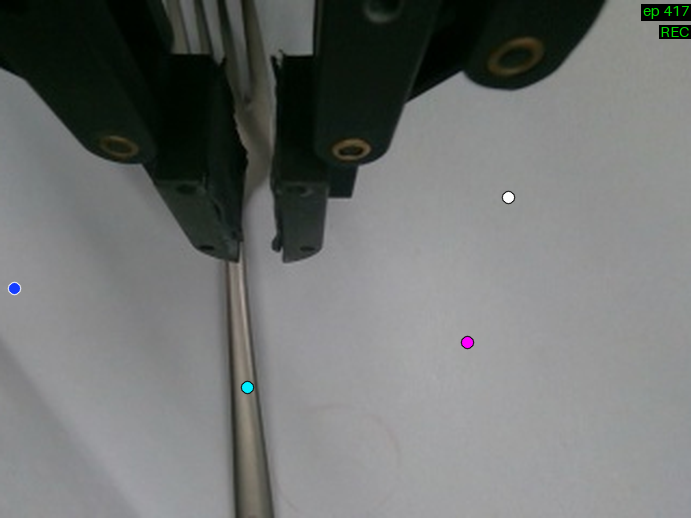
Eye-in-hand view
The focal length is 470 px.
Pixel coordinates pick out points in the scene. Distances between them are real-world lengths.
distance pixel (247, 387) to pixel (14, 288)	7.2 cm.
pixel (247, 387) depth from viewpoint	13.5 cm.
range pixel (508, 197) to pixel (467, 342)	4.2 cm.
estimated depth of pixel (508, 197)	13.2 cm.
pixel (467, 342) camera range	13.8 cm.
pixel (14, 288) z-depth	12.6 cm.
